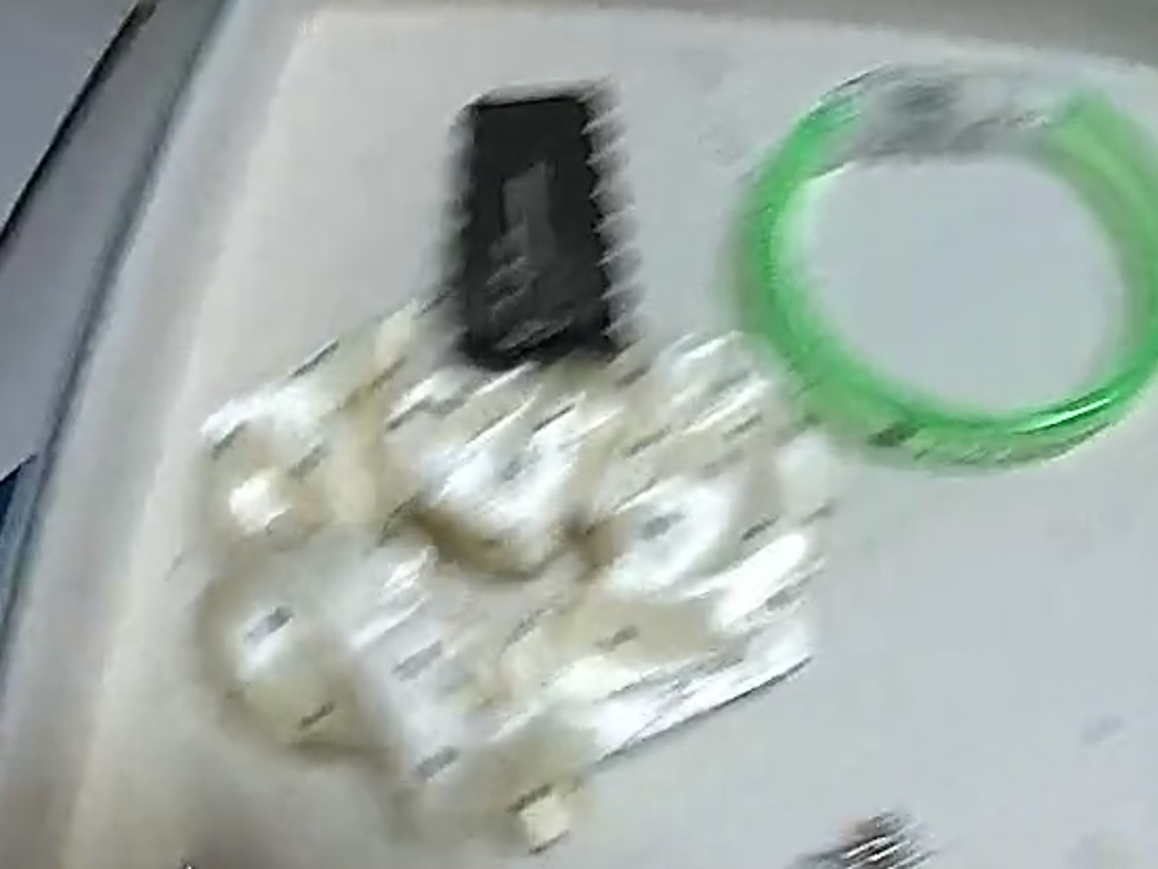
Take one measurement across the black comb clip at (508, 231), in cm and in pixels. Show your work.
Actual span ≈ 2.9 cm
Endpoints: (449, 238), (616, 221)
Apparent span = sqrt((616 - 449)^2 + (238 - 221)^2) = 168 px
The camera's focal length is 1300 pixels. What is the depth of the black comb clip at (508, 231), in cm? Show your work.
Distance from the camera = focal length * actual span / apparent span = 1300 * 2.9 / 168 = 22.4 cm
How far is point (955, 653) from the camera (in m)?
0.206
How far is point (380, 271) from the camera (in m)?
0.237
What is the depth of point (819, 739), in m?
0.204
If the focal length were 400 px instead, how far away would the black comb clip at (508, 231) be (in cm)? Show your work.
Distance from the camera = focal length * actual span / apparent span = 400 * 2.9 / 168 = 6.9 cm
